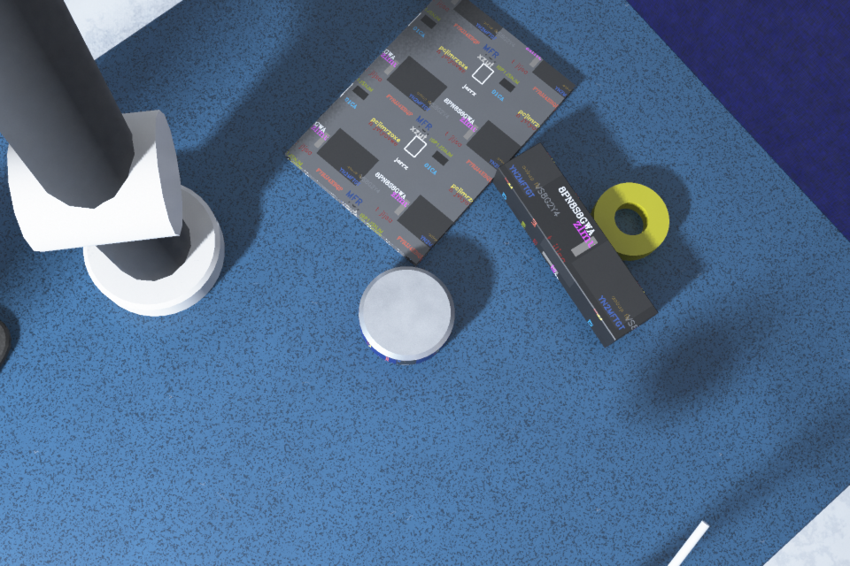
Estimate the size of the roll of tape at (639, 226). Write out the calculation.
Physical span ≈ 7.0 cm
Opposite edges: (612, 187), (655, 249)
Apparent span = √((655 − 612)² + (249 − 187)²) = 75 px
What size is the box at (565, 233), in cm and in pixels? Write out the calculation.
Physical span ≈ 18.7 cm
Opposite edges: (515, 157), (631, 330)
Apparent span = √((631 − 515)² + (330 − 157)²) = 208 px
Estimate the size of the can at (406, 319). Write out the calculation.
Physical span ≈ 8.7 cm
Opposite edges: (406, 266), (406, 364)
Apparent span = 364 − 266 = 98 px
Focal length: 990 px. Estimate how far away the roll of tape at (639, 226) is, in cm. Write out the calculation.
Distance from the camera = focal length × physical span ÷ apparent span = 990 × 7.0 ÷ 75 = 92.4 cm
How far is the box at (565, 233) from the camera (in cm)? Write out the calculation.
Distance from the camera = focal length × physical span ÷ apparent span = 990 × 18.7 ÷ 208 = 89.0 cm
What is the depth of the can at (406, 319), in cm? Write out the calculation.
Distance from the camera = focal length × physical span ÷ apparent span = 990 × 8.7 ÷ 98 = 87.9 cm
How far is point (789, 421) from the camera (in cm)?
89.5
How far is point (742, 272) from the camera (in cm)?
92.6
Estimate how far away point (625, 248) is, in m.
0.905
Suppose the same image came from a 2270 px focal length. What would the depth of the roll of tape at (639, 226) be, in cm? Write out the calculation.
Distance from the camera = focal length × physical span ÷ apparent span = 2270 × 7.0 ÷ 75 = 211.9 cm
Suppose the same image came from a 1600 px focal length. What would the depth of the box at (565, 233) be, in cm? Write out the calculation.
Distance from the camera = focal length × physical span ÷ apparent span = 1600 × 18.7 ÷ 208 = 143.8 cm
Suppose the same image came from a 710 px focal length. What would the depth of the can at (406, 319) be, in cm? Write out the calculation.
Distance from the camera = focal length × physical span ÷ apparent span = 710 × 8.7 ÷ 98 = 63.0 cm
